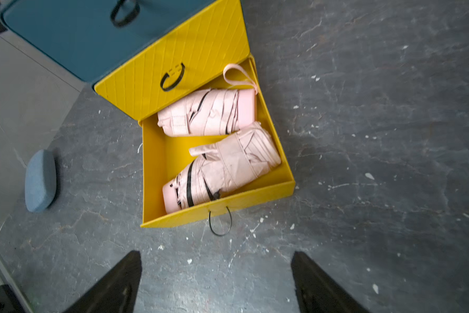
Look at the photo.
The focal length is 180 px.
- For alignment with the yellow drawer at (206, 44), how much vertical motion in the tool frame does the gripper need in centimetres? Just the number. Count down as positive.
= -10.6
- The black loop handle at (167, 89) is the target. How far do I shift sideways and vertically to align in centimetres? Just the number. Use signs: + is right and down.
= -5.9, -6.4
- For the yellow drawer at (206, 44), what's the left/right correction for the gripper in centimetres? Just the number. Count right as positive.
= -1.6
